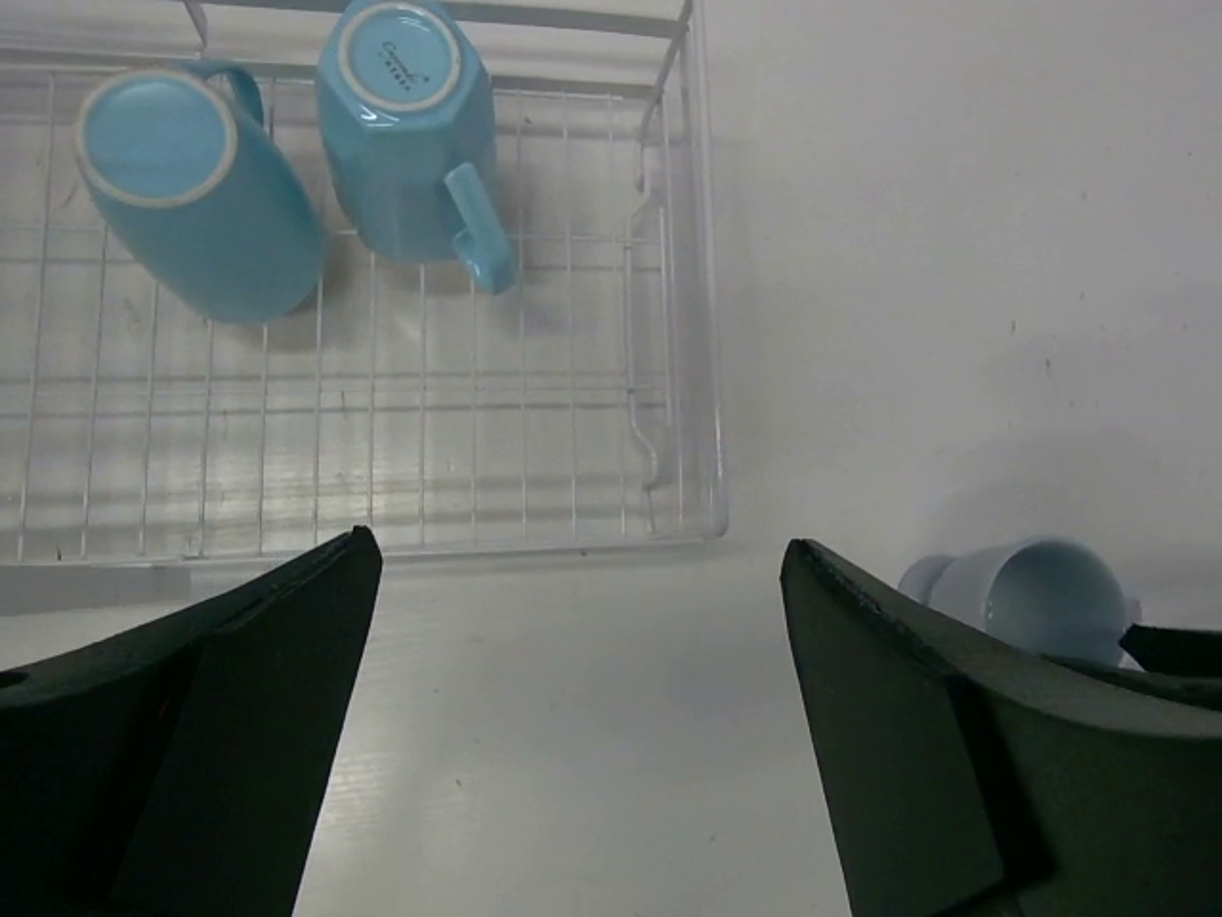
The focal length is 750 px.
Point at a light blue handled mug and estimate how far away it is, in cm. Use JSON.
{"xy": [193, 186], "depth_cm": 27.9}
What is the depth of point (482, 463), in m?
0.433
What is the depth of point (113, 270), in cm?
41.1
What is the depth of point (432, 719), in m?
0.411
